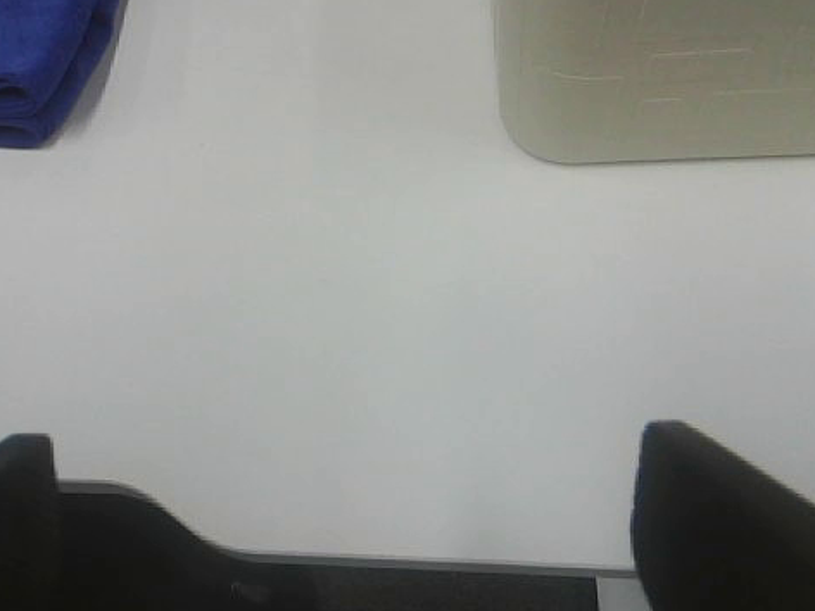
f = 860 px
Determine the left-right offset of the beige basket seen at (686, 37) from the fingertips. Right 12.4 centimetres
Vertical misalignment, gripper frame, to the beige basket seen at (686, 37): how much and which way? Up 3.9 centimetres
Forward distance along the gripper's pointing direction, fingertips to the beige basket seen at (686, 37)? 20.6 centimetres
